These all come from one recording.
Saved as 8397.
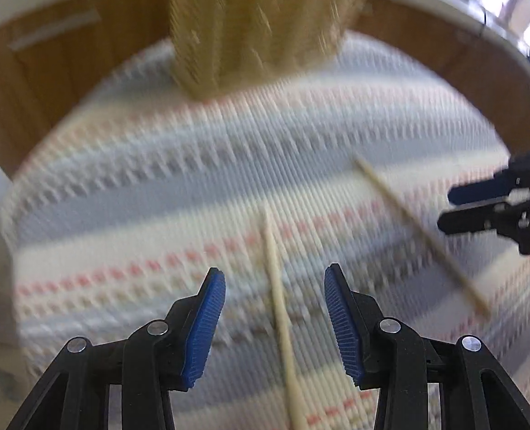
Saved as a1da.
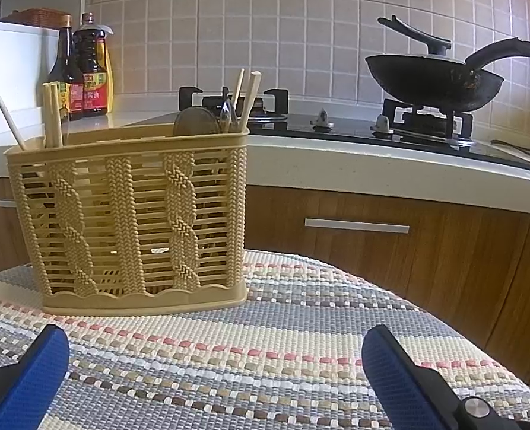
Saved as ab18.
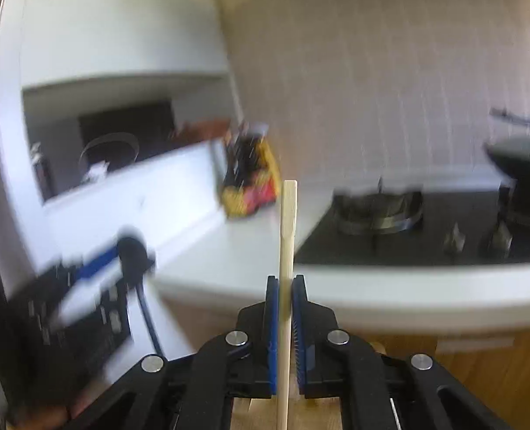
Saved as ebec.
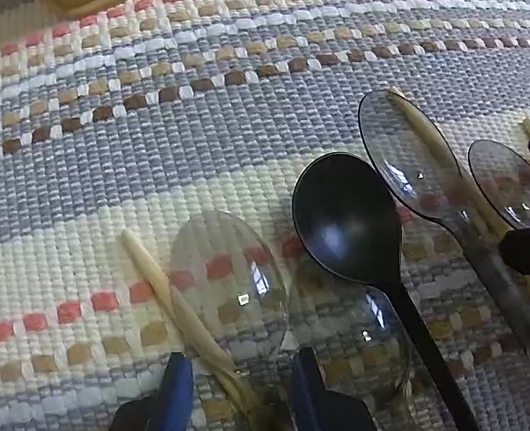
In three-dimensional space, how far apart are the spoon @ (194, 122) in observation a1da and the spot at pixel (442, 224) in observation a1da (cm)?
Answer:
37.9 cm
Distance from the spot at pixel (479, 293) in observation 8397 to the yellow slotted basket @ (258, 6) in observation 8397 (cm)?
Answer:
30.3 cm
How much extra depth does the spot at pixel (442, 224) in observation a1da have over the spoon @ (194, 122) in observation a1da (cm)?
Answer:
22.0 cm
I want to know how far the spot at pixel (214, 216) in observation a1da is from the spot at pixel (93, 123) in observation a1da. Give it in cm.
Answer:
55.8 cm
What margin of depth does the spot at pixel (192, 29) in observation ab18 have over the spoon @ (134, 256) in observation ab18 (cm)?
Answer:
53.8 cm
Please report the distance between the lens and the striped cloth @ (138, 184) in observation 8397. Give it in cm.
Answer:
18.9 cm
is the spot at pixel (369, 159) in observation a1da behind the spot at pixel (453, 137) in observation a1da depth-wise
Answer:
no
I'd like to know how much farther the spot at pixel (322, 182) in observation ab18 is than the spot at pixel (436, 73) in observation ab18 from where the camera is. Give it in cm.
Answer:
33.2 cm
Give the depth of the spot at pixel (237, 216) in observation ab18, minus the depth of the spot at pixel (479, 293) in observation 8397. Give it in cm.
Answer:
65.0 cm
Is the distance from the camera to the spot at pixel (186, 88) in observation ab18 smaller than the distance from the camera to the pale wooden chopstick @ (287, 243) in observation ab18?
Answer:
no
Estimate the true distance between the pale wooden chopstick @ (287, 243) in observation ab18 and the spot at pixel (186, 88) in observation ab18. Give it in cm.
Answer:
106.0 cm
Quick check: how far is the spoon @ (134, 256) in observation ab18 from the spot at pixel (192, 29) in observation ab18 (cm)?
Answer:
87.2 cm
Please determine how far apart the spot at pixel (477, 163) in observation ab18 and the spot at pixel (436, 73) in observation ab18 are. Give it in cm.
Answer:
31.7 cm
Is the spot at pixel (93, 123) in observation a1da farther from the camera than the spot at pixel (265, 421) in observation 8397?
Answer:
yes
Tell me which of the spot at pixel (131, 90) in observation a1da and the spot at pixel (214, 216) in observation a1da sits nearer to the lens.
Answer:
the spot at pixel (214, 216) in observation a1da
